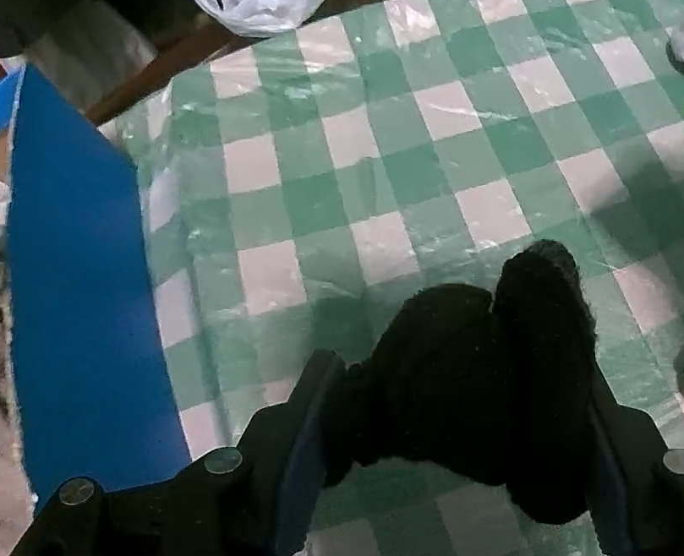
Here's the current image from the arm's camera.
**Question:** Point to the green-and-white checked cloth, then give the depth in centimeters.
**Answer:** (418, 132), 27.4 centimeters

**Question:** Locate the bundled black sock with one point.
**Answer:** (486, 368)

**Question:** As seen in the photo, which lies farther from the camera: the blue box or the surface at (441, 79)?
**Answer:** the surface at (441, 79)

